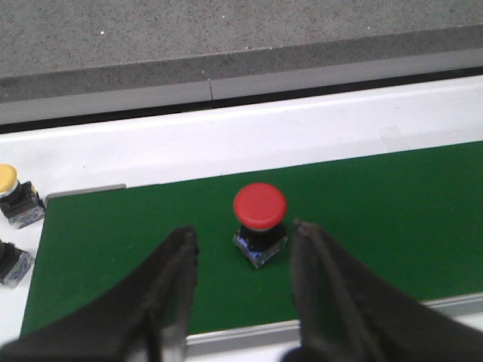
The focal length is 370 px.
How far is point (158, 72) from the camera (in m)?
0.458
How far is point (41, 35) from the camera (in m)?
0.481
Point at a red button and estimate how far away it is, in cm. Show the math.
Position in the image: (259, 204)
Edges: (234, 205), (286, 205)
Apparent size = 286 − 234 = 52 px
Actual size ≈ 4.0 cm
Depth = focal length × actual size ÷ apparent size = 370 × 4.0 ÷ 52 = 28.5 cm
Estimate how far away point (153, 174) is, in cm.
45.8
